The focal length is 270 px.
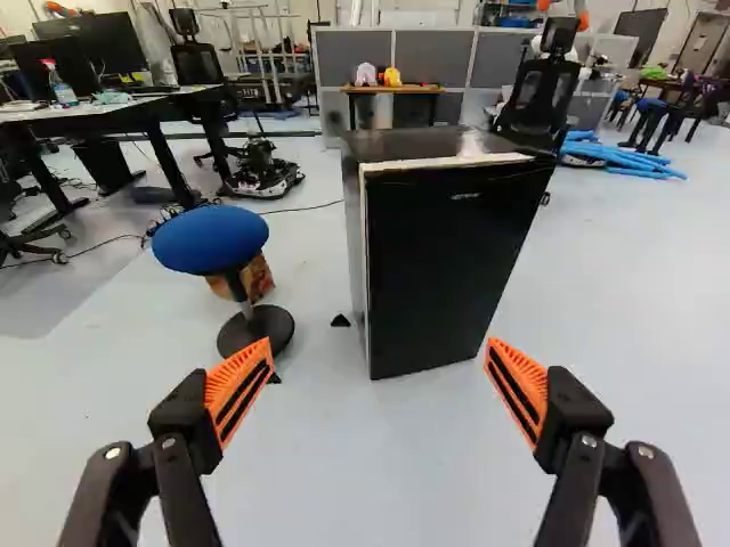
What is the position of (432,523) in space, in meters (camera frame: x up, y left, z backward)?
(-0.646, -0.153, -0.727)

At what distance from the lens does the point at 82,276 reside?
5.080 feet

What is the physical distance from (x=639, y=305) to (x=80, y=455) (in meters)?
2.404

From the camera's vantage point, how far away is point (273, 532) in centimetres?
70.8

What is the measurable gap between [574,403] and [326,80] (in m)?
3.669

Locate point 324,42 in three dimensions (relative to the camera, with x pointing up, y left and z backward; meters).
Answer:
(2.433, 0.518, -2.698)

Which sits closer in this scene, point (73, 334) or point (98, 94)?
point (73, 334)

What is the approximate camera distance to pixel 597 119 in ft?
10.341

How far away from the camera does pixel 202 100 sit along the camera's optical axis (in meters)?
1.813

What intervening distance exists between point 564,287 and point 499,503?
45.09 inches

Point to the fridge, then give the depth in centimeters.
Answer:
(447, 268), 75.9 centimeters

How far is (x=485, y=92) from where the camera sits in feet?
9.864

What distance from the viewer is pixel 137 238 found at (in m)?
1.860

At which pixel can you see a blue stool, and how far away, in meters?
(211, 242), 0.777 meters

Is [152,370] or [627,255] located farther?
[627,255]

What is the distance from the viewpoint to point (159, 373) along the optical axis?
1072mm

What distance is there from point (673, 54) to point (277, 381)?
10355 mm

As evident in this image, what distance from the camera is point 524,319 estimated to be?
1288 millimetres

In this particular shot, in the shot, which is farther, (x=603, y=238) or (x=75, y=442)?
(x=603, y=238)
